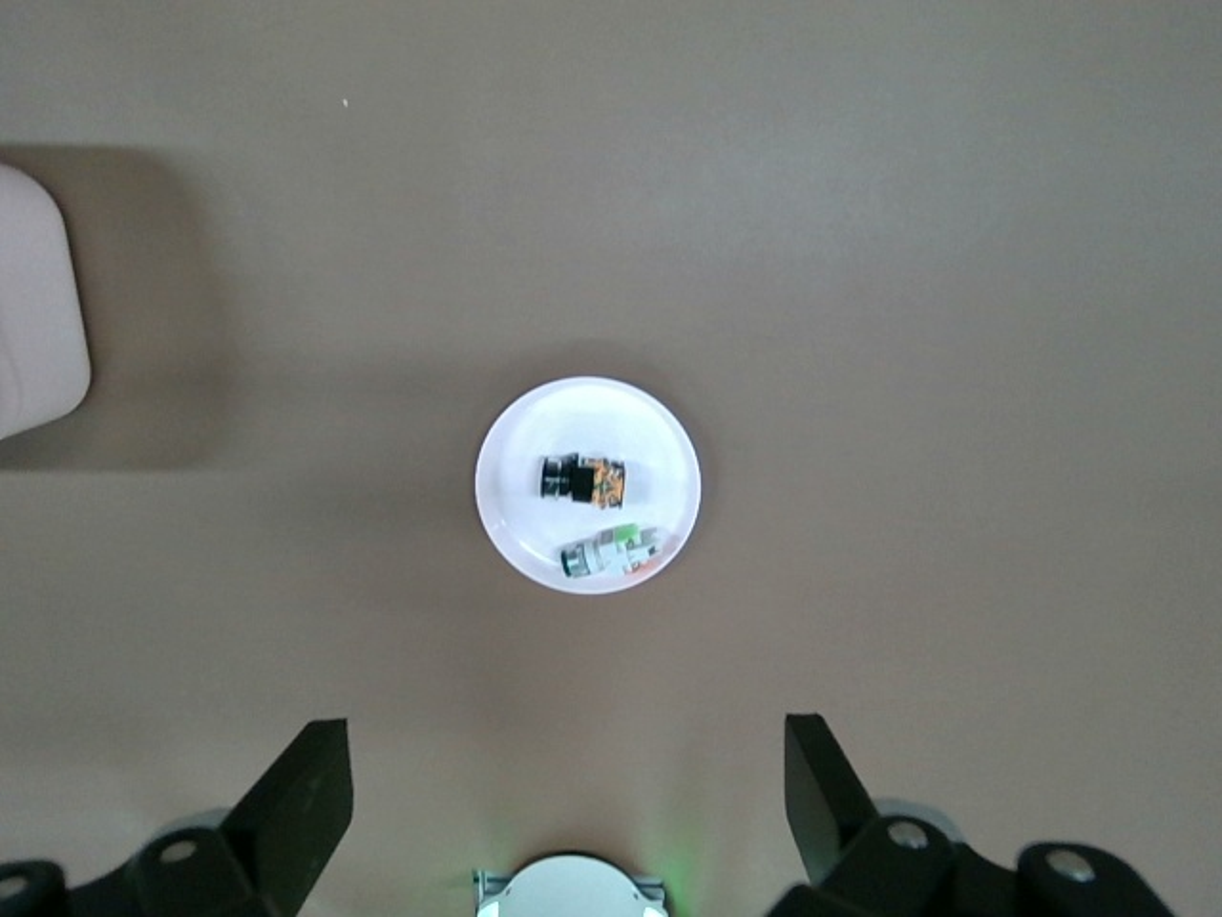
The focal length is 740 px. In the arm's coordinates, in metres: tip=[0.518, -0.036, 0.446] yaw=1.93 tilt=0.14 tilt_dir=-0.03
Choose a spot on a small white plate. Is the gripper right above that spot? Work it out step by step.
Small white plate: pixel (600, 419)
Going straight down, the gripper lands at: (624, 401)
Error right in the picture ≈ -0.020 m
Error up in the picture ≈ -0.014 m
Picture right, in the arm's axes = (cos(yaw), sin(yaw)) = (cos(1.93), sin(1.93)) = (-0.352, 0.936)
Picture up, in the arm's axes = (-sin(yaw), cos(yaw)) = (-0.936, -0.352)
Move = error right × picture right + error up × picture up = -0.020 × (-0.352, 0.936) + (-0.014) × (-0.936, -0.352) = (0.020, -0.014) m
New position = tip + move = (0.518, -0.036) + (0.020, -0.014) = (0.538, -0.050) m
Distance to move = √(0.020² + (-0.014)²) = 0.024 m
Lined up (within 0.02 m)? 0.024 ≥ 0.02, so no
